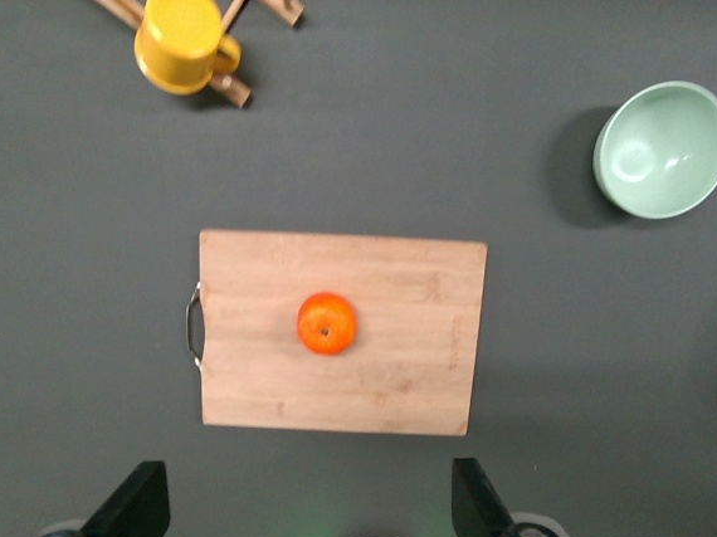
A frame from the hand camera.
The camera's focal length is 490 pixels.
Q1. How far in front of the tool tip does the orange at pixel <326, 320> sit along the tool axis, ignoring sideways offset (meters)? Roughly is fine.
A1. About 0.36m.

